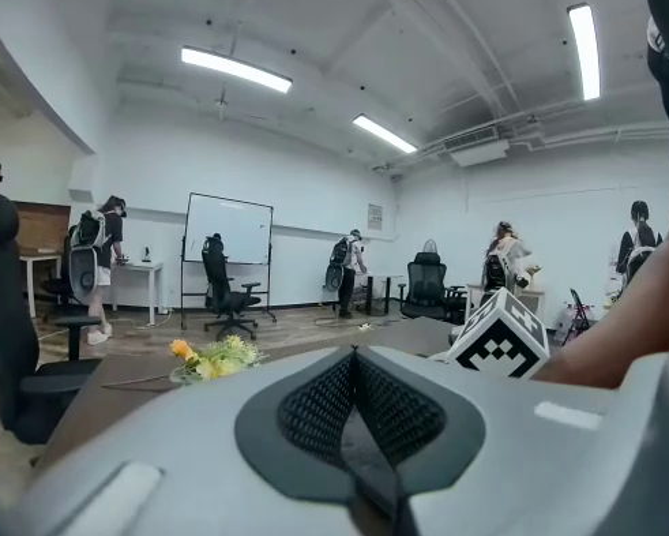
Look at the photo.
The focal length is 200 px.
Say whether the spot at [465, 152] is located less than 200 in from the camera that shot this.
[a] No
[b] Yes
[b] Yes
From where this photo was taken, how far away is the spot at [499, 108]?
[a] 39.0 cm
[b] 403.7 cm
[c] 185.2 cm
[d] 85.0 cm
[c] 185.2 cm
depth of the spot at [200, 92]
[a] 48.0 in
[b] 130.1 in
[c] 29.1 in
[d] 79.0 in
[d] 79.0 in
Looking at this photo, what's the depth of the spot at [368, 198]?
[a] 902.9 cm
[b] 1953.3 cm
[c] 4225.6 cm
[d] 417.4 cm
[d] 417.4 cm
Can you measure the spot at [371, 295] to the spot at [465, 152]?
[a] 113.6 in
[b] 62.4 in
[a] 113.6 in
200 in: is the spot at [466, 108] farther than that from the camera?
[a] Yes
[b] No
[b] No
